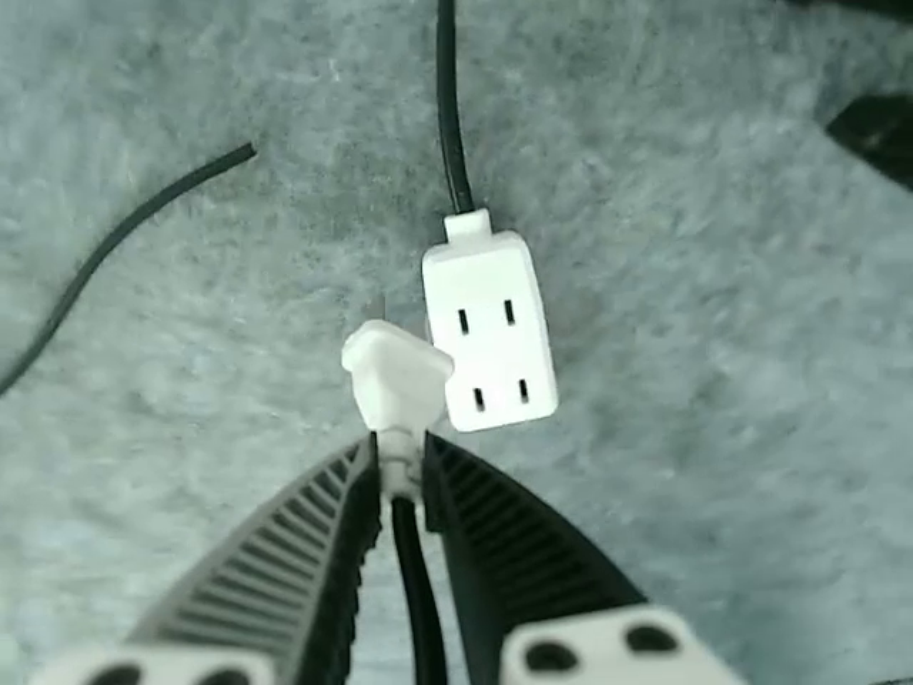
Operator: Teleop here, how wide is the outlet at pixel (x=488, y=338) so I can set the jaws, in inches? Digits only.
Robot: 1.2
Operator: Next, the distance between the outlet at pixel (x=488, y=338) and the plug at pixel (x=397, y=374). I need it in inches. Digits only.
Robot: 1.5
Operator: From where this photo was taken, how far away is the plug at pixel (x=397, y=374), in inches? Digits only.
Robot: 5.4
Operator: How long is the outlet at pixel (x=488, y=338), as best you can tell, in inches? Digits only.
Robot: 2.2
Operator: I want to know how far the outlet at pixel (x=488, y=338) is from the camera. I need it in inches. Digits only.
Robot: 6.6
